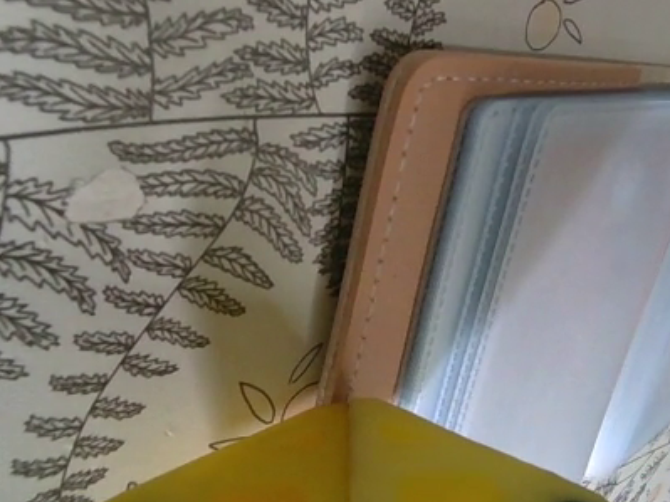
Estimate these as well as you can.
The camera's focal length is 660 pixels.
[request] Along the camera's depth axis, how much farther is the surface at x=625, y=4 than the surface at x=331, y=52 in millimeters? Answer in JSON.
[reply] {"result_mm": 33}
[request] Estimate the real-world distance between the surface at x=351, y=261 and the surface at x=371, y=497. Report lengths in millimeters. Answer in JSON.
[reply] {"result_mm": 29}
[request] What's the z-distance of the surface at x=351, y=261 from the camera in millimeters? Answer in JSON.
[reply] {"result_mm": 85}
